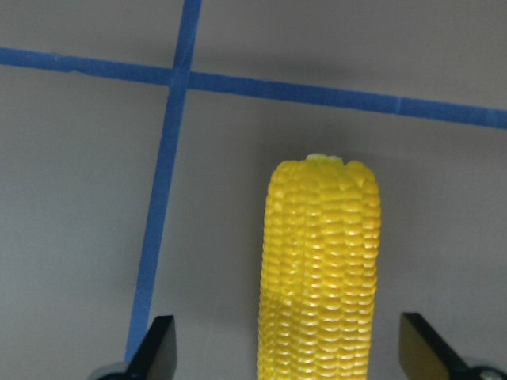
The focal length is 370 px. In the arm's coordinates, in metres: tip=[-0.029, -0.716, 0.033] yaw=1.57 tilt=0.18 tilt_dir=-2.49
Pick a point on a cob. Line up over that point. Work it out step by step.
Cob: at (321, 270)
Going straight down, the gripper lands at: (284, 322)
Offset right in the picture: about 0.015 m
Offset up in the picture: about 0.026 m
Picture right, in the arm's axes = (cos(yaw), sin(yaw)) = (cos(1.57), sin(1.57)) = (0.001, 1.000)
Picture up, in the arm's axes = (-sin(yaw), cos(yaw)) = (-1.000, 0.001)
Move = offset right * picture right + offset up * picture up = 0.015 * (0.001, 1.000) + 0.026 * (-1.000, 0.001) = (-0.026, 0.015) m
New position = tip + move = (-0.029, -0.716) + (-0.026, 0.015) = (-0.055, -0.701) m
Length of the move = sqrt((-0.026)^2 + 0.015^2) = 0.030 m
Lined up before the move (within 0.02 m)? 0.030 >= 0.02, so no
